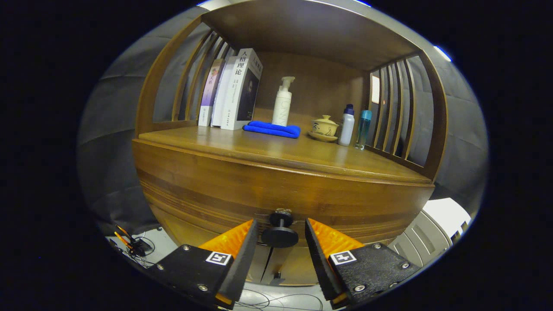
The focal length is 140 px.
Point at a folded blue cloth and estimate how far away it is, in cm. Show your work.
Position in the image: (272, 128)
Endpoints: (246, 124), (300, 133)
Apparent size = sqrt((300 - 246)^2 + (133 - 124)^2) = 55 px
Physical size ≈ 13.3 cm
Depth = focal length * physical size / apparent size = 140 * 13.3 / 55 = 33.9 cm
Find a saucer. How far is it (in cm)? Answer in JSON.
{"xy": [323, 138], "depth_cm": 35.6}
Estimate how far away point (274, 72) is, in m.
0.40
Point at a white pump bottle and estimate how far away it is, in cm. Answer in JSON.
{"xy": [283, 104], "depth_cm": 34.8}
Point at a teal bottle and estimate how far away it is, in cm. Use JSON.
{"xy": [363, 128], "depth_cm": 36.7}
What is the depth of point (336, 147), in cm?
29.1
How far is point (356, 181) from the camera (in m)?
0.14
